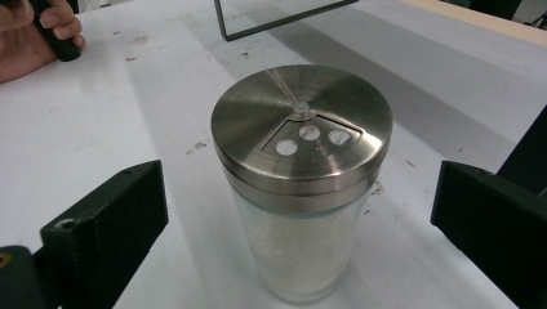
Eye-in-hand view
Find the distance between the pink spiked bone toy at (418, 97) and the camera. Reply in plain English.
This image doesn't seem to have a pink spiked bone toy in it.
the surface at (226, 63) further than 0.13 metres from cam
Yes
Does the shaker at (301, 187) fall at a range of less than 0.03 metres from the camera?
No
